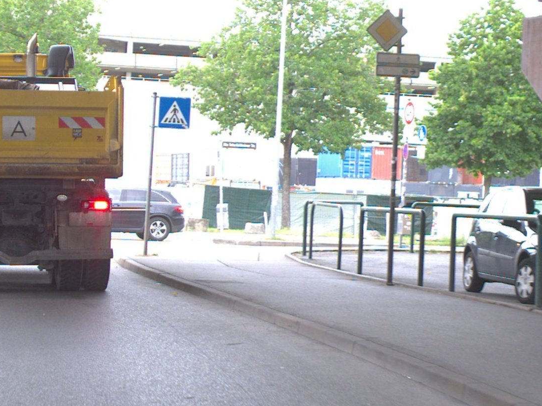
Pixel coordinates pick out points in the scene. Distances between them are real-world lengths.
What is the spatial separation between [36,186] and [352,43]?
43.1 meters

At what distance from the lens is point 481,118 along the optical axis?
6549cm

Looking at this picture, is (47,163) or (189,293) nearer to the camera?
(47,163)

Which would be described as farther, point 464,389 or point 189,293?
point 189,293

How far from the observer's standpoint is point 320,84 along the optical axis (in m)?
62.2

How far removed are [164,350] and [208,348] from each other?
0.42 m

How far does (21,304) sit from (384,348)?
6.79m

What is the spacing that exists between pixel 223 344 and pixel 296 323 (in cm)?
167

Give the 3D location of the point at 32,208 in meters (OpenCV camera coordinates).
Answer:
(-2.93, 0.07, 20.87)

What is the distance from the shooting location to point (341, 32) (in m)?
63.9

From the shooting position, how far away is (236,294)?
802 inches

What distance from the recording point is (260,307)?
1873 cm

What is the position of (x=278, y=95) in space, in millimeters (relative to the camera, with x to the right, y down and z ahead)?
(294, -3893, 61888)

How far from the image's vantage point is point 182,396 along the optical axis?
11.8 meters

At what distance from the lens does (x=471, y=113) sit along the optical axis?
215ft

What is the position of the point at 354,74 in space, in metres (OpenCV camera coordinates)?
(3.05, -4.69, 62.53)

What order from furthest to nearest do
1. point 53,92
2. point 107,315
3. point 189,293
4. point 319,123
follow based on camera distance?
1. point 319,123
2. point 53,92
3. point 189,293
4. point 107,315

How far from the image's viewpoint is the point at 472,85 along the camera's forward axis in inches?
2585

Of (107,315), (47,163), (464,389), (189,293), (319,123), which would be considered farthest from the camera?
(319,123)

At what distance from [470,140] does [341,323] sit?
165 ft

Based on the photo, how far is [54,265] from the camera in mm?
21689

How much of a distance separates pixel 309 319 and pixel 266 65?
46007 mm

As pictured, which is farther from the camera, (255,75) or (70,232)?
(255,75)
